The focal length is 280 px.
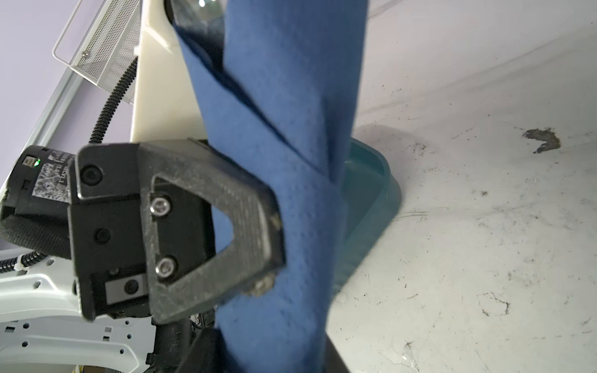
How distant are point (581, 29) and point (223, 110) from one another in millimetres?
451

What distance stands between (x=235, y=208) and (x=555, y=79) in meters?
0.42

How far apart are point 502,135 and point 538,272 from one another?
143 mm

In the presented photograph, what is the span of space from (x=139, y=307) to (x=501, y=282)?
1.068ft

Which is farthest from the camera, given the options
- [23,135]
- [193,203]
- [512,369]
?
[23,135]

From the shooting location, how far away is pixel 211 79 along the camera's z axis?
0.07m

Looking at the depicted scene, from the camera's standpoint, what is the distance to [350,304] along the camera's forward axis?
39.1 centimetres

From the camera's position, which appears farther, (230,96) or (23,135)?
(23,135)

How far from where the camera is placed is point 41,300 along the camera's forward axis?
221 millimetres

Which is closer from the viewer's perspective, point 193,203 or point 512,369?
point 193,203

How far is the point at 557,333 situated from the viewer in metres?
0.27

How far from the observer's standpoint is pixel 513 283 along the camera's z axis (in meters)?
0.30

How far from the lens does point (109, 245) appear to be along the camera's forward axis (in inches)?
4.07

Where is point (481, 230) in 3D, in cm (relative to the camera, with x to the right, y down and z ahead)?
(19.0, 4.3, 33.5)

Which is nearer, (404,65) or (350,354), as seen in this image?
(350,354)

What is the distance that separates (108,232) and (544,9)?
0.51 meters

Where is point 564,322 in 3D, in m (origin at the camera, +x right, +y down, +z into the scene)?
(0.216, 0.105, 0.273)

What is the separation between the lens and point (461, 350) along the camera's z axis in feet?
1.00

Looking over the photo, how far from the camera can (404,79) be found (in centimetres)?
47.8

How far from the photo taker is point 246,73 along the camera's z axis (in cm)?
5.9

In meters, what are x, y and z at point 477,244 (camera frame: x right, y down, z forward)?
(0.185, 0.057, 0.332)

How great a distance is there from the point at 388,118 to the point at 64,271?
1.487ft

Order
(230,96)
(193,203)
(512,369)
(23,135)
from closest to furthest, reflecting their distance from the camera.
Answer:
(230,96) < (193,203) < (512,369) < (23,135)
